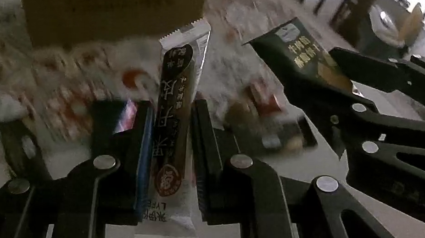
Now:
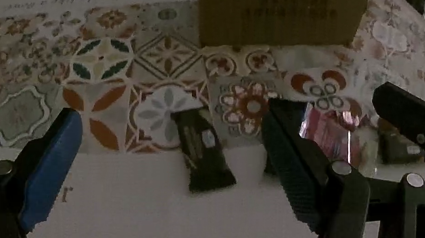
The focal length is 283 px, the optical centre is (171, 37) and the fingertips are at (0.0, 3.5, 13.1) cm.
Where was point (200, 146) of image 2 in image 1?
[21, 156]
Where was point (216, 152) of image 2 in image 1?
[36, 161]
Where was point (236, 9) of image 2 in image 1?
[60, 7]
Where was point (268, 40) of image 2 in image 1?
[100, 36]
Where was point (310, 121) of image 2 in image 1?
[127, 120]
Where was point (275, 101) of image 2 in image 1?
[99, 101]
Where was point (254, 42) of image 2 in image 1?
[86, 39]
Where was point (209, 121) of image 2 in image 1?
[30, 129]
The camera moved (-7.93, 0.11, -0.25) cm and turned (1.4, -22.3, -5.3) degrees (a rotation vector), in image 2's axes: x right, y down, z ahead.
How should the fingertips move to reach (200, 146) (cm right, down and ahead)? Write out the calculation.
Same point in image 1: (21, 156)
Lens distortion: too large to triangulate
Depth by eye ≈ 24.2 cm
Right of the camera ≈ 2.7 cm
Down from the camera ≈ 9.9 cm
From the fingertips = (right, down, depth) - fingertips = (2.7, 9.9, 24.2) - (0.0, 3.5, 13.1) = (2.7, 6.4, 11.1) cm
Between the fingers? no
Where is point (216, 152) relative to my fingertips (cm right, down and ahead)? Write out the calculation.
Same point in image 1: (36, 161)
Lens distortion: too large to triangulate
Depth by eye ≈ 23.7 cm
Right of the camera ≈ 4.0 cm
Down from the camera ≈ 10.3 cm
From the fingertips = (right, down, depth) - fingertips = (4.0, 10.3, 23.7) - (0.0, 3.5, 13.1) = (4.0, 6.8, 10.6) cm
Between the fingers? no
